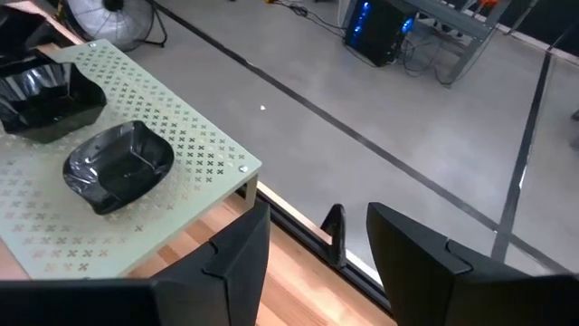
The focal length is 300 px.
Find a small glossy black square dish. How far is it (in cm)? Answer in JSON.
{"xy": [118, 166], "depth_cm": 28.6}
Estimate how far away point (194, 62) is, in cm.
214.3
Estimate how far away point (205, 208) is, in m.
0.288
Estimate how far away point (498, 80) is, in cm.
311.6
